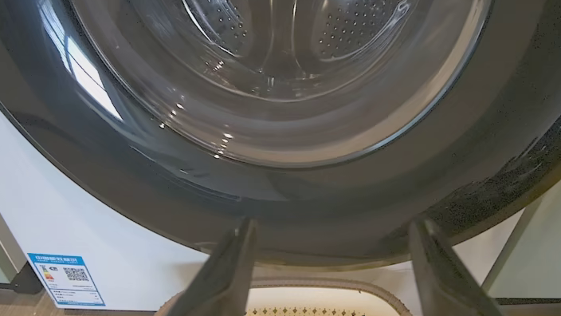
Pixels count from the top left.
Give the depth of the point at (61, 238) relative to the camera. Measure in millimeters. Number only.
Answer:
493
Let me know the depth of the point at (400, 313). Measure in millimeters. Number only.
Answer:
427
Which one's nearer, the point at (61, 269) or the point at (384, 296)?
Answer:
point at (384, 296)
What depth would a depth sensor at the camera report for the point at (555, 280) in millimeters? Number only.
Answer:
491
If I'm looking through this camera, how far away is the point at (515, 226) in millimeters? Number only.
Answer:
437
